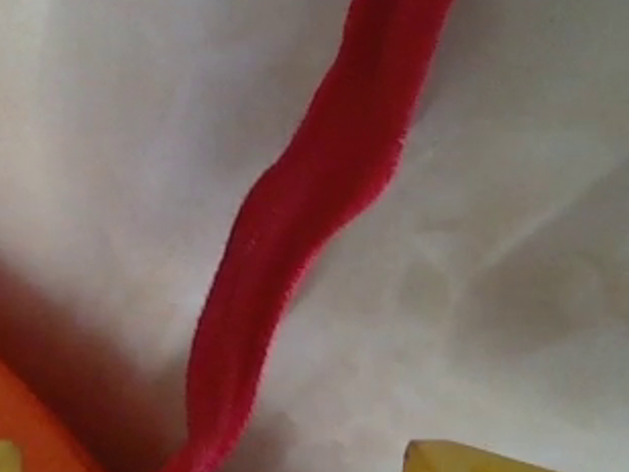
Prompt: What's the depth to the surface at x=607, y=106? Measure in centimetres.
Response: 8.2cm.

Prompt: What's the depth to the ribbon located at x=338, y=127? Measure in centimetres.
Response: 8.6cm.

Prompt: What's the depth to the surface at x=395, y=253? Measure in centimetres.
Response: 10.3cm.

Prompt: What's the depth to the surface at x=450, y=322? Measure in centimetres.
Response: 10.7cm.

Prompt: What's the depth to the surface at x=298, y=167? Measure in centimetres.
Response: 9.0cm.

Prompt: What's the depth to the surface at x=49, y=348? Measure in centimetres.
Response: 14.4cm.

